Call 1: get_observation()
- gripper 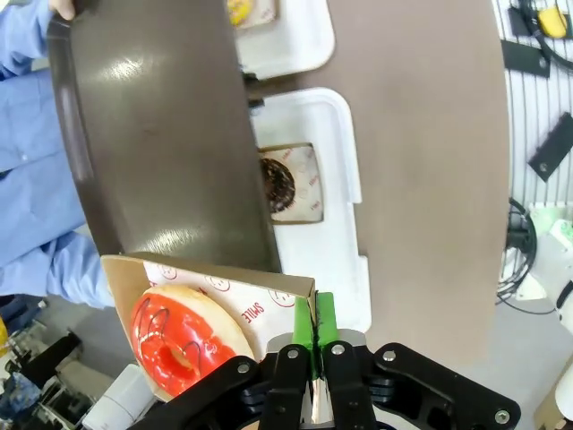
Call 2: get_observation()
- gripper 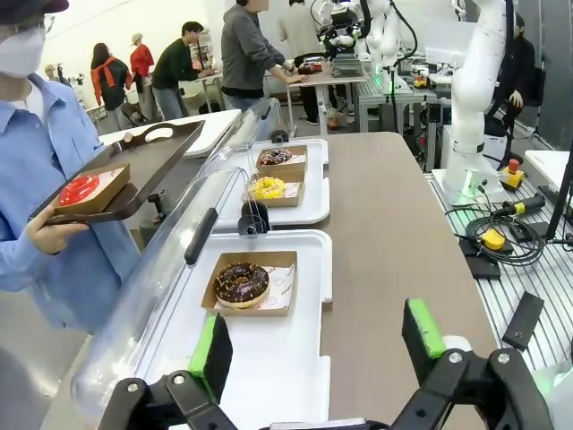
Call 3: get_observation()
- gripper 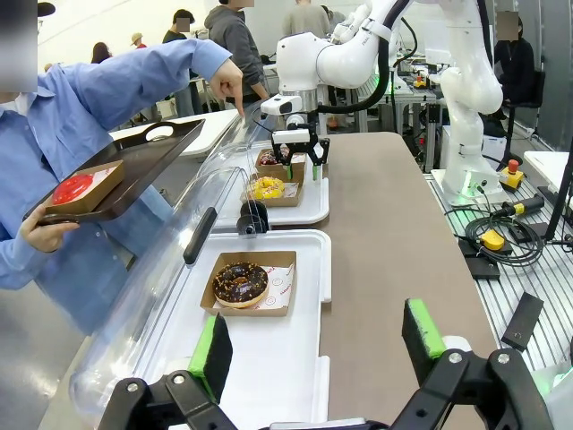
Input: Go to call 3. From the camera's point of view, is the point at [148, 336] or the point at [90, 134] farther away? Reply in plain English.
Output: It's the point at [90, 134].
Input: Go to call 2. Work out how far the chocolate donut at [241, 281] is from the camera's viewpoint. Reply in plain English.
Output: 52.5 centimeters, roughly.
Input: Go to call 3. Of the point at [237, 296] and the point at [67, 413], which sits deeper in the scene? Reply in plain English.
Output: It's the point at [67, 413].
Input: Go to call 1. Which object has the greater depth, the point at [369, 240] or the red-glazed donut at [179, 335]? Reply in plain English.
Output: Looks like the point at [369, 240].
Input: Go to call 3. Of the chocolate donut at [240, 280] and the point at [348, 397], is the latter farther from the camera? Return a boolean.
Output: false
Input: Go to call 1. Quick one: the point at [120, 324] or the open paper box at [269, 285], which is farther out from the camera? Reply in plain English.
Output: The point at [120, 324] is further.
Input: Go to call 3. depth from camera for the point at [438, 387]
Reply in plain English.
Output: Maybe 7.8 centimeters.
